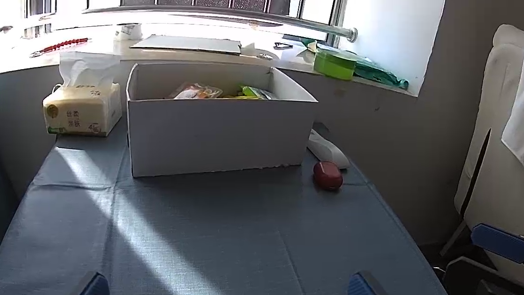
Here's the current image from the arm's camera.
To move the tissue pack closer to the middle of the picture, which way would it have to go, right or left?

right

Is it false that the tissue pack sits right of the photo's centre?

yes

